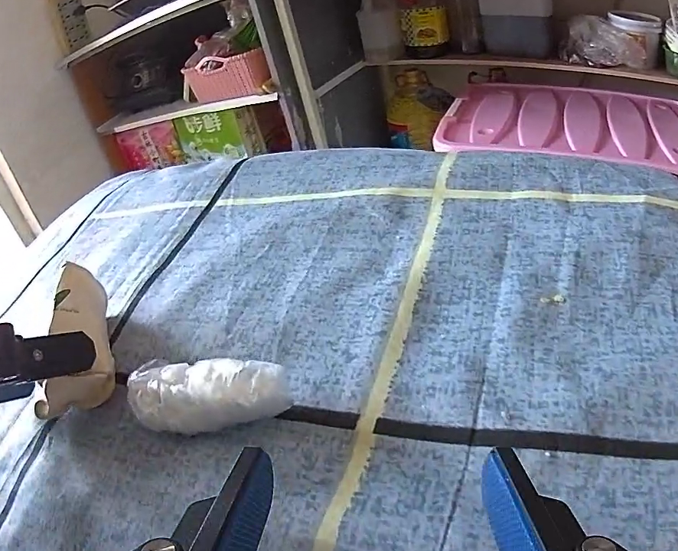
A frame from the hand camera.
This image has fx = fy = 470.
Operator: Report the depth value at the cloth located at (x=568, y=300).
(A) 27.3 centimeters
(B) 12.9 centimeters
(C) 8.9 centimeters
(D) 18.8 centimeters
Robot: D
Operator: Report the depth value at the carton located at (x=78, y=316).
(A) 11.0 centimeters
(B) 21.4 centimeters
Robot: B
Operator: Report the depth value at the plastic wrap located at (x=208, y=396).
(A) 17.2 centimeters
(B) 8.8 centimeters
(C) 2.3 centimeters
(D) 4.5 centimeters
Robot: A
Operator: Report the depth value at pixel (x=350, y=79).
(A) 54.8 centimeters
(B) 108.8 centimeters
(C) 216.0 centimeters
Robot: B
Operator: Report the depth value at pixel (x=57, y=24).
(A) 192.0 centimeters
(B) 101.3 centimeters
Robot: B
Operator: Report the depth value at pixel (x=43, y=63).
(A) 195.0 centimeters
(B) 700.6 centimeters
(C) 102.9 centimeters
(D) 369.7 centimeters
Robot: C
